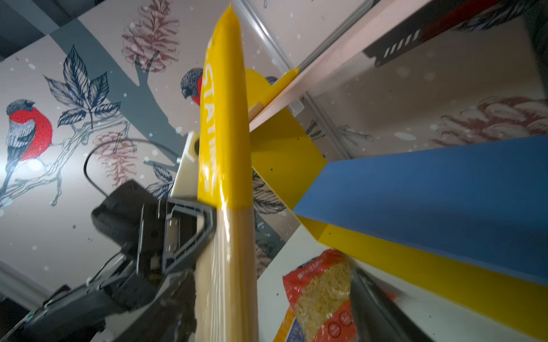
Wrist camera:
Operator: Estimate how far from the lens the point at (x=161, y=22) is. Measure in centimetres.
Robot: 63.4
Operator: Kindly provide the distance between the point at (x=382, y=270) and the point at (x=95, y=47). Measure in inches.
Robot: 37.8
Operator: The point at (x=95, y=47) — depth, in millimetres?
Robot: 576
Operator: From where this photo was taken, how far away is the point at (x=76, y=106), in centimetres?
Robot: 56.4
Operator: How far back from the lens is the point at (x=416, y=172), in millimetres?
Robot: 362
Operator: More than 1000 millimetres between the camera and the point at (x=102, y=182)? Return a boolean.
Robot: false
